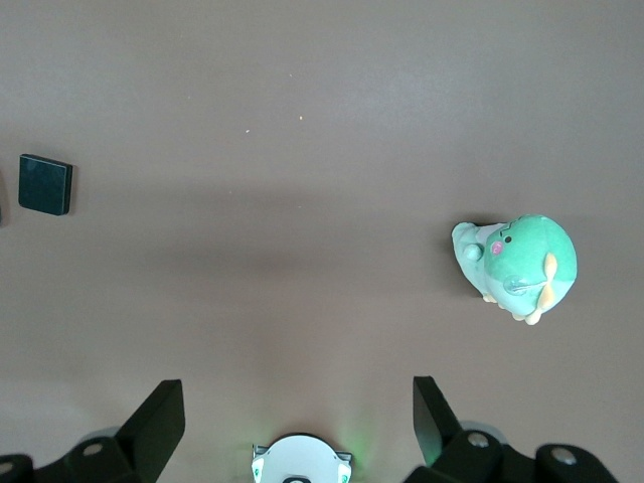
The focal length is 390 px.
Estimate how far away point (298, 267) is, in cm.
63.8
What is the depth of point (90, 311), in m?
0.676
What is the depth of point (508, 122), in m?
0.566
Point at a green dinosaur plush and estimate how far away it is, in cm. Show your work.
Position in the image: (518, 257)
Opposite edges: (511, 220), (523, 320)
Apparent size = √((523 − 511)² + (320 − 220)²) = 101 px
Actual size ≈ 12.4 cm
Distance from the camera = focal length × actual size / apparent size = 390 × 12.4 / 101 = 47.9 cm
